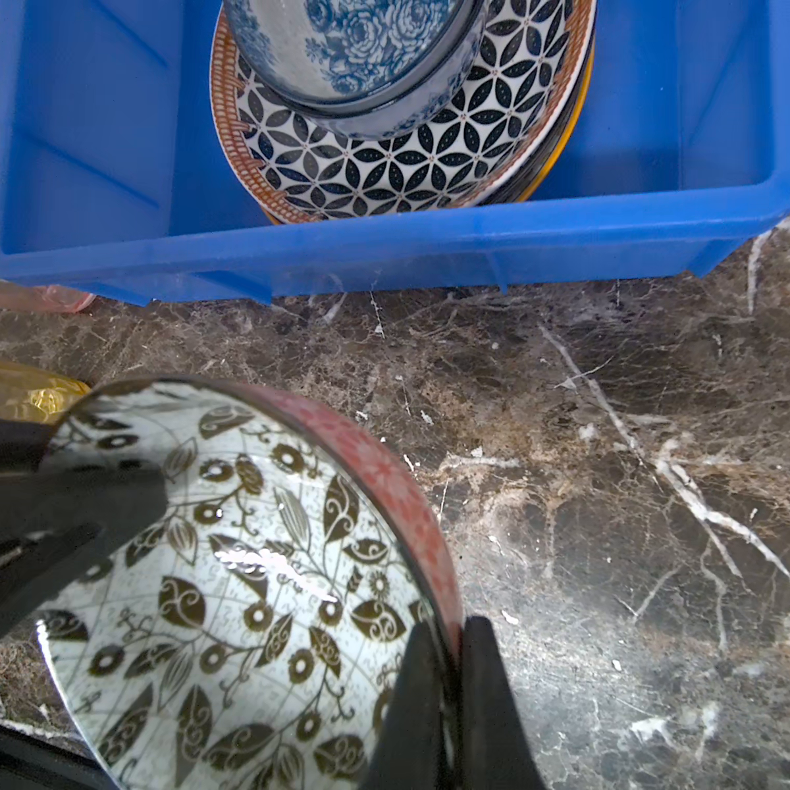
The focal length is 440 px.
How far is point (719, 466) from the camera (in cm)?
22.5
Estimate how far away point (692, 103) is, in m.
0.218
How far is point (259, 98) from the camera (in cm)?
25.3
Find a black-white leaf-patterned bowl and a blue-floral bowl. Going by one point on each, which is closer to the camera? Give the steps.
Black-white leaf-patterned bowl: at (315, 174), depth ≈ 25.0 cm
Blue-floral bowl: at (367, 64), depth ≈ 22.4 cm
Comparison: 22.4 < 25.0
Answer: blue-floral bowl
